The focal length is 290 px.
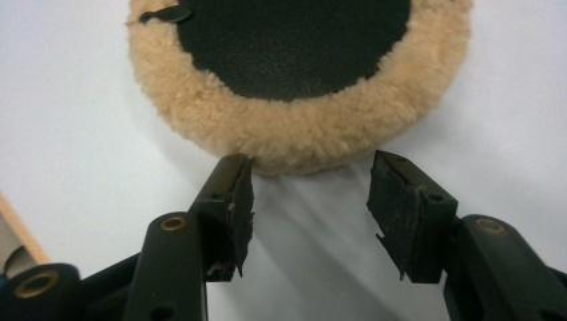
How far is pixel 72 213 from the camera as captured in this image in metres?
0.144

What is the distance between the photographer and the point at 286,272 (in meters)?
0.129

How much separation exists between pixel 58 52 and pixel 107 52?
0.102 ft

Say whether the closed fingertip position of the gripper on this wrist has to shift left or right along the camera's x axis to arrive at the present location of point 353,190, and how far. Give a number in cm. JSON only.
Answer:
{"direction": "right", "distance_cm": 2.3}

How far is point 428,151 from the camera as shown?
13.9 centimetres

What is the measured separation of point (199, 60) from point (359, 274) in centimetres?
11.2

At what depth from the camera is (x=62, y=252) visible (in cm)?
13.9

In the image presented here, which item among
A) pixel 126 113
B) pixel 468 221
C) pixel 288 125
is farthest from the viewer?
pixel 126 113

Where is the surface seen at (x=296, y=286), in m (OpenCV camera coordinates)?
(0.006, 0.056, 0.128)

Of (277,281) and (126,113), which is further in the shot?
(126,113)

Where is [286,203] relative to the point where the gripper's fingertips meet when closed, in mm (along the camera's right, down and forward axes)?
(-7, 14, 23)

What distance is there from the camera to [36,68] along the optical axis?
0.558 feet

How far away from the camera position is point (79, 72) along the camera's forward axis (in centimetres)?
16.8

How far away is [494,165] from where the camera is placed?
0.135 meters

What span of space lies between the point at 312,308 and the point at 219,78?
0.103m

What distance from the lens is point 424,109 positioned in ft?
0.332

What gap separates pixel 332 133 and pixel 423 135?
67 mm

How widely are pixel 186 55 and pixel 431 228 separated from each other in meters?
0.102

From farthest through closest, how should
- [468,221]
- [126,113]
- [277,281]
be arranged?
[126,113]
[277,281]
[468,221]

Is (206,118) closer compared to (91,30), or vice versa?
(206,118)

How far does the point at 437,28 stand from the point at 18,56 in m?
0.227

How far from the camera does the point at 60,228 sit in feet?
0.466

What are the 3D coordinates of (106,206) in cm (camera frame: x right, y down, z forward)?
(-8.8, 2.3, 14.3)

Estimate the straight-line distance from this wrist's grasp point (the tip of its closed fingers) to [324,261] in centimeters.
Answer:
4.4

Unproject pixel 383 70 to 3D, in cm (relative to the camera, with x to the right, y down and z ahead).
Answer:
(3.6, -3.2, 10.4)

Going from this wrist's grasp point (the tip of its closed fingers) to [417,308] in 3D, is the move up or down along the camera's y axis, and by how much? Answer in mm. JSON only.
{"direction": "down", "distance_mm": 56}

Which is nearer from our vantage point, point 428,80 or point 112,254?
point 428,80
